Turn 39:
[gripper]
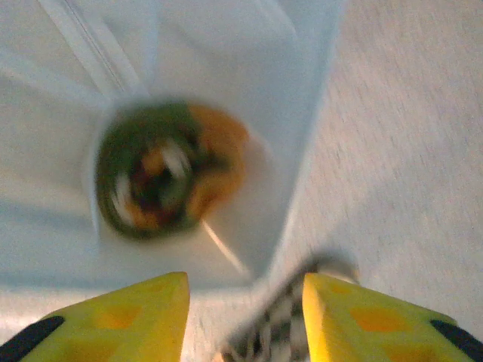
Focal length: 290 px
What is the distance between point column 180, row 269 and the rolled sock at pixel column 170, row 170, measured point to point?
135 mm
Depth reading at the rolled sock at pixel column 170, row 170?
125 mm
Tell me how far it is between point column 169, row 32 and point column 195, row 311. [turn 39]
219 mm
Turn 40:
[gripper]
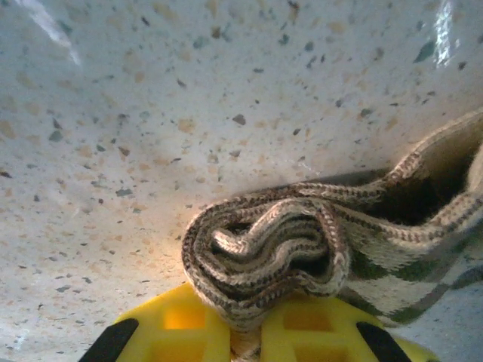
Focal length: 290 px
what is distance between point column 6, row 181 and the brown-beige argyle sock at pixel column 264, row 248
63 mm
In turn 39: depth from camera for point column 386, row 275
350 mm
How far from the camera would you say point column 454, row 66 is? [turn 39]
355 mm
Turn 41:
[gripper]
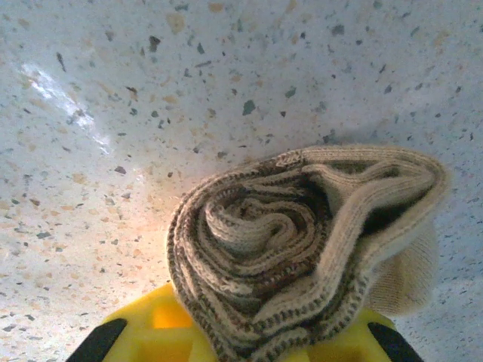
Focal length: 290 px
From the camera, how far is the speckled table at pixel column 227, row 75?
73 mm
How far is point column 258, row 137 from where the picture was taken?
85 mm
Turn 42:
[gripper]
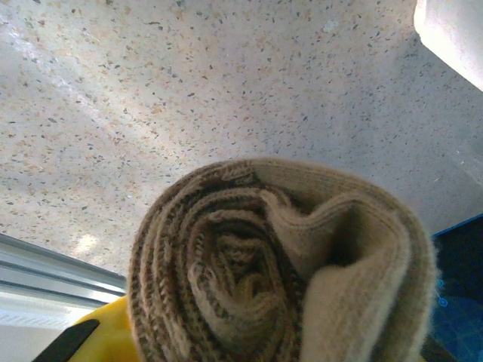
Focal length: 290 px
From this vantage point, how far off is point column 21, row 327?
369 mm
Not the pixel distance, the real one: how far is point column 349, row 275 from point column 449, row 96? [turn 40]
52 mm
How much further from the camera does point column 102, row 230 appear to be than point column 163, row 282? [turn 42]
202 mm
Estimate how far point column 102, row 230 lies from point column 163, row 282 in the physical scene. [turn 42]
231 mm
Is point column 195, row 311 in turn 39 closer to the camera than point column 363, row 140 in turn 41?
no
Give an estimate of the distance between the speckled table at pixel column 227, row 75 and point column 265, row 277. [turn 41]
50 mm
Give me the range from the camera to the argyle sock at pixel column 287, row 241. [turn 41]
79 mm
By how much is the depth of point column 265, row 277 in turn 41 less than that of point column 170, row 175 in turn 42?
168 mm
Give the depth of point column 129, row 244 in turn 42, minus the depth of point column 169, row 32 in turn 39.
93 mm
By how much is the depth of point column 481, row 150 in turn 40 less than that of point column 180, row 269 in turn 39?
163 mm
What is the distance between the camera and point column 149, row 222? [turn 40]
83 mm
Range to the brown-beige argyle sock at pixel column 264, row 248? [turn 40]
74 mm
